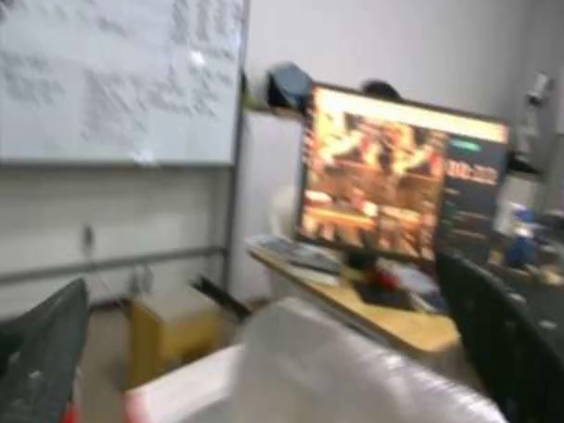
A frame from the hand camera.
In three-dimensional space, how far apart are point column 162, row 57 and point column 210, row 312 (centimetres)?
116.4
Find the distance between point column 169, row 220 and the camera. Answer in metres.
3.045
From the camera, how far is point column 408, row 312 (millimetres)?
1287
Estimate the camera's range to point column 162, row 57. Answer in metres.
2.588
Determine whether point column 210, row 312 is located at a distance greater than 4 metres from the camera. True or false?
False.
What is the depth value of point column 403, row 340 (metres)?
1.126
